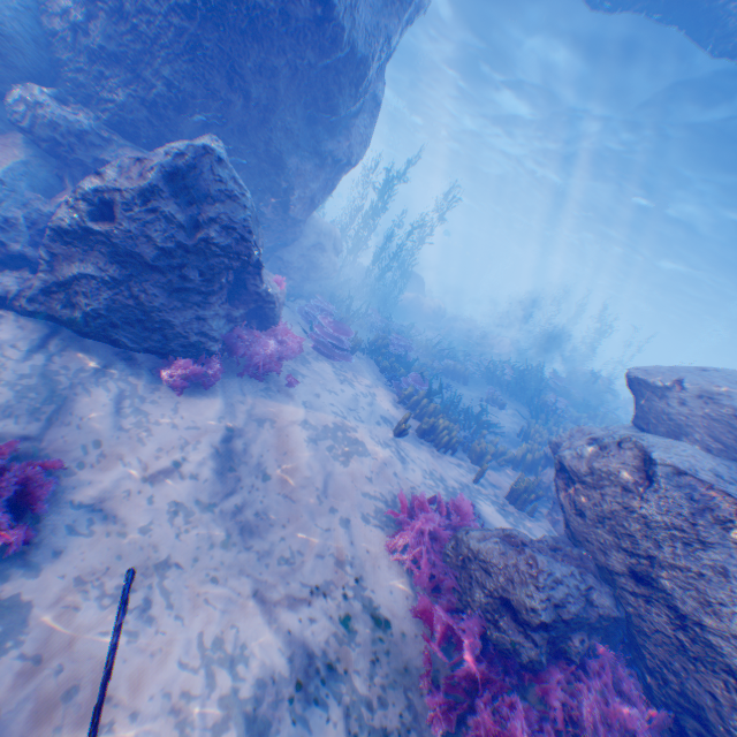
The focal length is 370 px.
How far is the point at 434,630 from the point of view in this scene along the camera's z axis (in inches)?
196

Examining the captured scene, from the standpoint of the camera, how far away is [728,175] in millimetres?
15133

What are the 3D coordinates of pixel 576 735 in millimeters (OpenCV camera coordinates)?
(2505, 4421, 4441)

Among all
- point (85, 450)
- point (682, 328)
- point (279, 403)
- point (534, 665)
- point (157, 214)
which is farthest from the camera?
point (682, 328)

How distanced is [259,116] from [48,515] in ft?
26.5

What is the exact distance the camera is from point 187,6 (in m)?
5.93

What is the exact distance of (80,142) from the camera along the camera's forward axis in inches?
274

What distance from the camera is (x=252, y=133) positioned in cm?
818

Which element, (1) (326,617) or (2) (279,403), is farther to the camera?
(2) (279,403)

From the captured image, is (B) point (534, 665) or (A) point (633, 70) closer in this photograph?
(B) point (534, 665)

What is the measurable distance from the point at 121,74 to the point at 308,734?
10300mm

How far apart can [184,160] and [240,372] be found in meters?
3.69

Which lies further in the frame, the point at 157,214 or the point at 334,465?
the point at 334,465

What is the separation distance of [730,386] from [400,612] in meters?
6.70

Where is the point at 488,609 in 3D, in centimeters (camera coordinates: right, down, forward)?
(161, 322, 492)

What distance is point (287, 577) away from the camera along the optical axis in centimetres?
484

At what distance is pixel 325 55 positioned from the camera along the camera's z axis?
23.7ft

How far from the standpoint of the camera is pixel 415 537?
584 cm

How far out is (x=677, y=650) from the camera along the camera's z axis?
4.32 meters

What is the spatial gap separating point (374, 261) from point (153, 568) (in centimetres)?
1696

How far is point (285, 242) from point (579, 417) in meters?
12.7

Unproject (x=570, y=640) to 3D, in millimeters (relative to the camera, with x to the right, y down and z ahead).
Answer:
(2641, 3560, 4816)

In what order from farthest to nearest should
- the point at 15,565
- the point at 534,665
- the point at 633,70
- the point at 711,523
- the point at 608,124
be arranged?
the point at 608,124
the point at 633,70
the point at 534,665
the point at 711,523
the point at 15,565
